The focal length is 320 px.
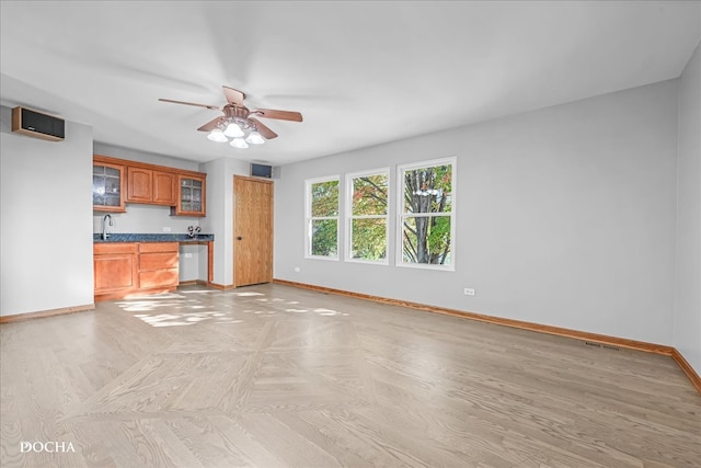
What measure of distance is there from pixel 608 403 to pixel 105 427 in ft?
10.5

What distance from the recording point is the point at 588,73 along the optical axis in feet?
9.84

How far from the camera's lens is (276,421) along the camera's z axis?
1927 millimetres

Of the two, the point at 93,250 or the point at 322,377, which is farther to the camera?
the point at 93,250

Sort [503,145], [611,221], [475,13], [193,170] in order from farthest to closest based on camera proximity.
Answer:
[193,170], [503,145], [611,221], [475,13]

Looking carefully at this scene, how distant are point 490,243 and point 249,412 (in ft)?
11.3

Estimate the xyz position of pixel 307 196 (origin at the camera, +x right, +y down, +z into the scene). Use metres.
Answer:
(-0.89, -0.77, 6.54)

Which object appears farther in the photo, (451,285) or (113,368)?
(451,285)

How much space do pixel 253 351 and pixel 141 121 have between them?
3451 millimetres

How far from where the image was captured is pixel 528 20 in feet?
7.41

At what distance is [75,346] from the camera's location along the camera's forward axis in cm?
308

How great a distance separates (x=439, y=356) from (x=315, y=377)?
119 centimetres

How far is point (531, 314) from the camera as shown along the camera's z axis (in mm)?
3838

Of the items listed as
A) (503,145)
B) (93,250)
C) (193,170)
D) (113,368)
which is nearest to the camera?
(113,368)

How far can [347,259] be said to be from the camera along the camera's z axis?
5.84 m

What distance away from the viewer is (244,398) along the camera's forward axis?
2.18m

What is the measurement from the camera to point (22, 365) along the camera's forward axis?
2.64m

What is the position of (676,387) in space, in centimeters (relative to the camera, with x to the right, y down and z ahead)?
(247, 116, 241)

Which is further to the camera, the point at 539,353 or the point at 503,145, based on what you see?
the point at 503,145

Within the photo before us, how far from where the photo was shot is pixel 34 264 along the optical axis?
13.3ft

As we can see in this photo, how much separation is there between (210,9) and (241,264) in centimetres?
505

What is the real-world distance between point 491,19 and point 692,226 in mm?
2401

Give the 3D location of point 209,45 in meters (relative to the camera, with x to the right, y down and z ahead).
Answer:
(-1.13, -1.51, 2.55)
